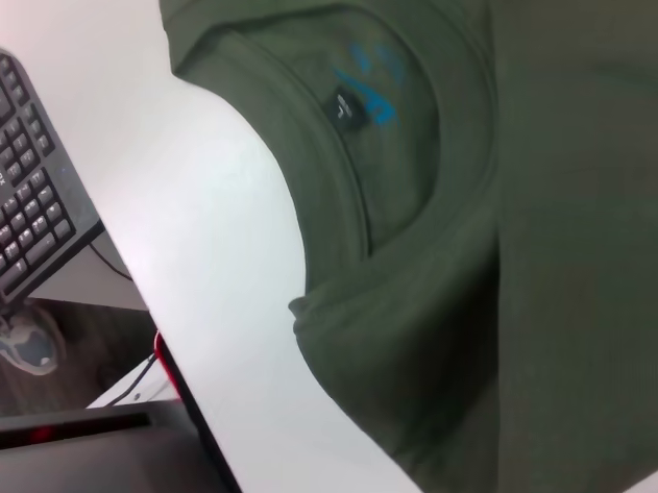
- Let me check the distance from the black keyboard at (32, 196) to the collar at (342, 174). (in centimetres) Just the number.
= 38.8
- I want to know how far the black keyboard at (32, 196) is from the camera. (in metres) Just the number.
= 0.550
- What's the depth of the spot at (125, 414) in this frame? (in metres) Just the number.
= 0.645
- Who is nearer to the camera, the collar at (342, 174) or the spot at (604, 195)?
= spot at (604, 195)
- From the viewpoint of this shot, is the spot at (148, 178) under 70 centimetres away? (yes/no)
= yes
